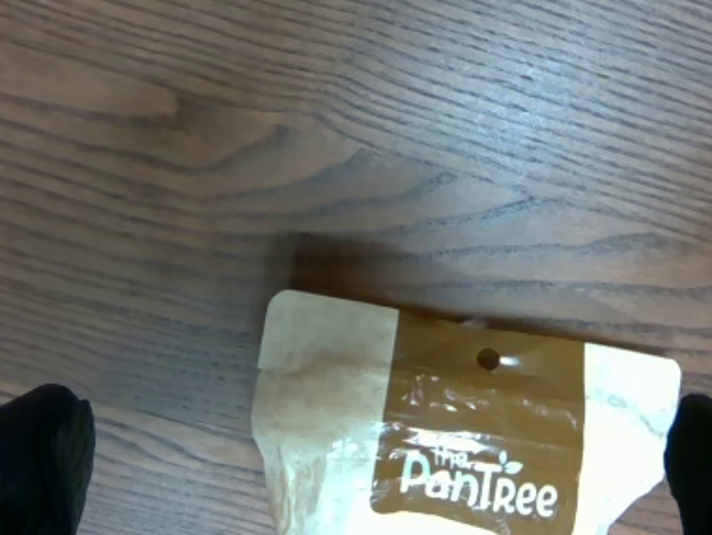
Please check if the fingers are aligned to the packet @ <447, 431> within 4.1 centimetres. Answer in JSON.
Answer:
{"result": false}
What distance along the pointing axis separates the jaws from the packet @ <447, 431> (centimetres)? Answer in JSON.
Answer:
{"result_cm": 7.3}
